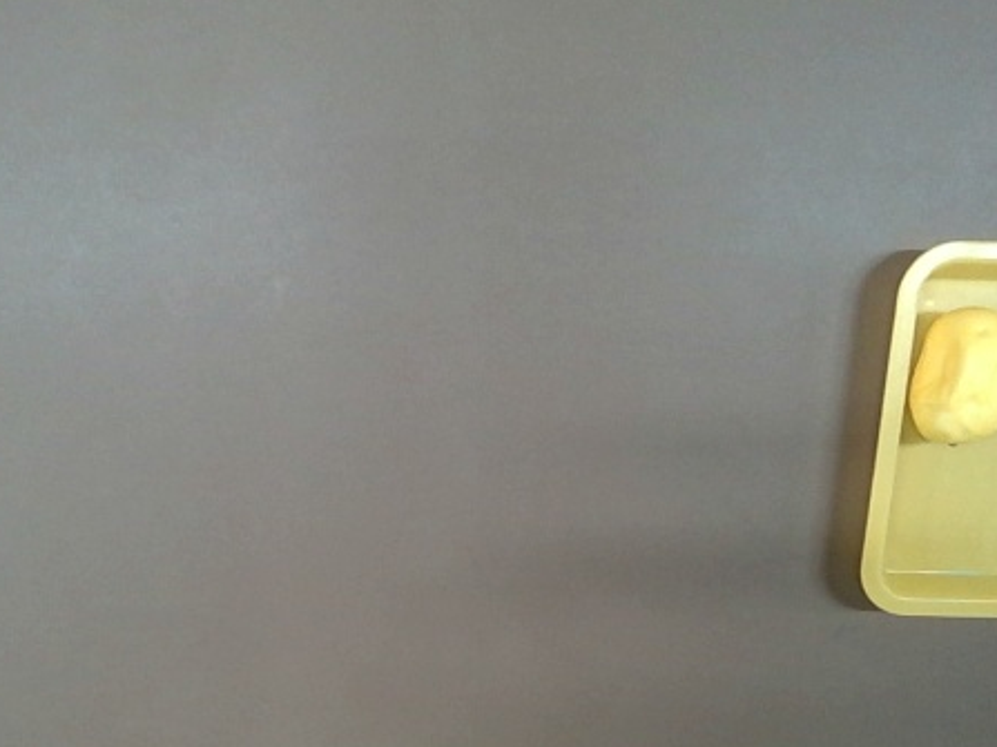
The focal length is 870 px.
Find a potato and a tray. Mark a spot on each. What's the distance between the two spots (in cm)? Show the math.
Potato: at (969, 373), depth: about 56.8 cm
Tray: at (886, 583), depth: about 62.8 cm
Gap across the image: about 14.7 cm
Depth gap = 62.8 - 56.8 = 6.0 cm
Straight-line distance = sqrt(gap across the image^2 + depth gap^2) = sqrt(14.7^2 + 6.0^2) = 15.9 cm
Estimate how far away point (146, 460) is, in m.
0.644
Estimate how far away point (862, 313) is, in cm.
60.3
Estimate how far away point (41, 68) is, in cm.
59.0
